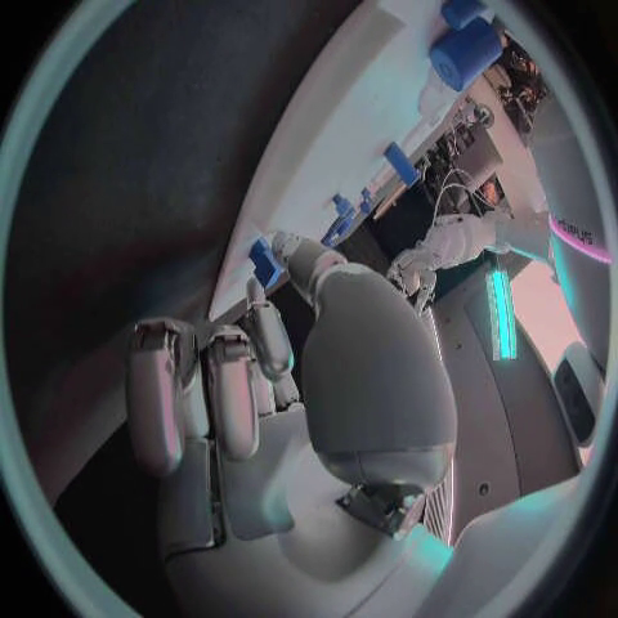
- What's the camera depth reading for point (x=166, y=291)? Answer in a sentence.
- The camera depth at point (x=166, y=291) is 87 millimetres.
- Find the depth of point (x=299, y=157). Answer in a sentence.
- Point (x=299, y=157) is at a depth of 67 millimetres.
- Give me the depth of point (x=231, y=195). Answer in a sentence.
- Relative to the camera, point (x=231, y=195) sits at a depth of 78 millimetres.
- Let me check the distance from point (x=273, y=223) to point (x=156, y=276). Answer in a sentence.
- The distance from point (x=273, y=223) to point (x=156, y=276) is 69 millimetres.
